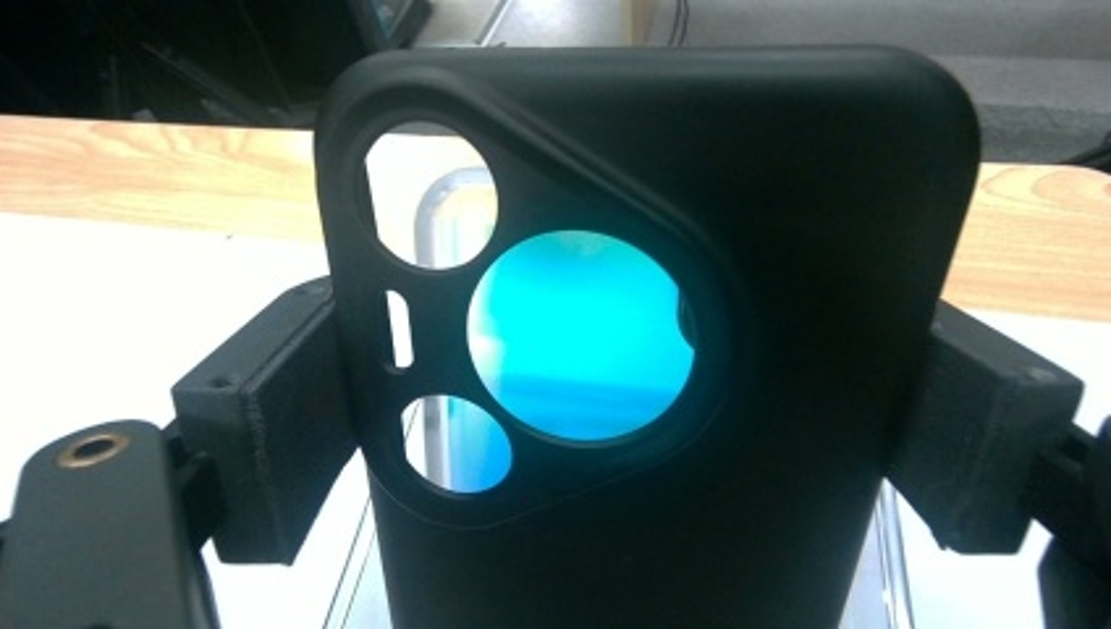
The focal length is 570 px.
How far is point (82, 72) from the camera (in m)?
1.16
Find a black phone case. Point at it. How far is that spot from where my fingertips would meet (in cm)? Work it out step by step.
Where the fingertips would meet: pixel (599, 347), depth ≈ 11.2 cm
Black phone case: pixel (774, 163), depth ≈ 6.9 cm
Ahead = object depth − fingertip depth = 6.9 − 11.2 = -4.3 cm
Right of the fingertips ≈ 1.8 cm
Down from the fingertips ≈ -2.5 cm
Total distance = √(ahead² + right² + down²) = √((-4.3)² + 1.8² + (-2.5)²) = 5.3 cm
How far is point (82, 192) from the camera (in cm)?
34.7
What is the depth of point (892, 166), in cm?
6.8
